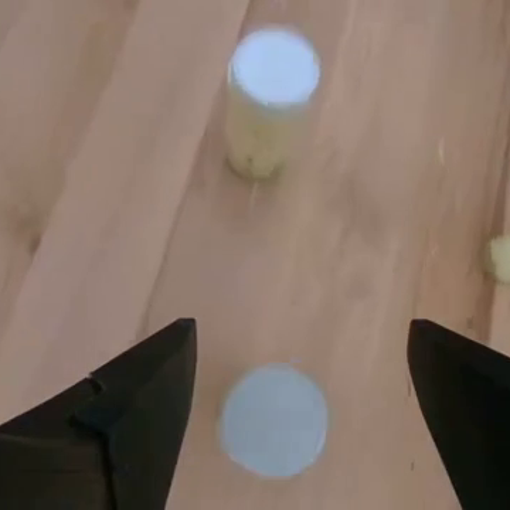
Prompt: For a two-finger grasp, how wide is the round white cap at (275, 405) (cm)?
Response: 2.6 cm

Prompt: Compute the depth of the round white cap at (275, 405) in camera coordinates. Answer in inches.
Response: 4.5 in

